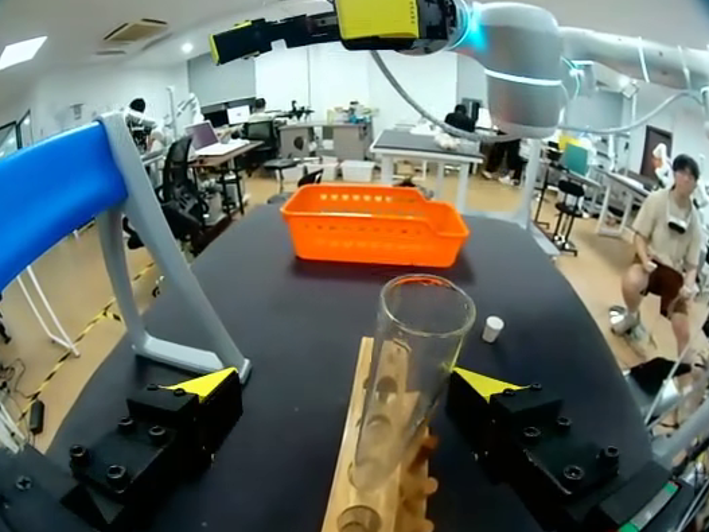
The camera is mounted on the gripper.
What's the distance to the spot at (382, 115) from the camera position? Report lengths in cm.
approximately 451.0 cm
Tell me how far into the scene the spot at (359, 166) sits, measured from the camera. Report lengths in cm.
approximately 350.4 cm
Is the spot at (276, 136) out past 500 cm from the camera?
no
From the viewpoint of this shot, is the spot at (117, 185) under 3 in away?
no
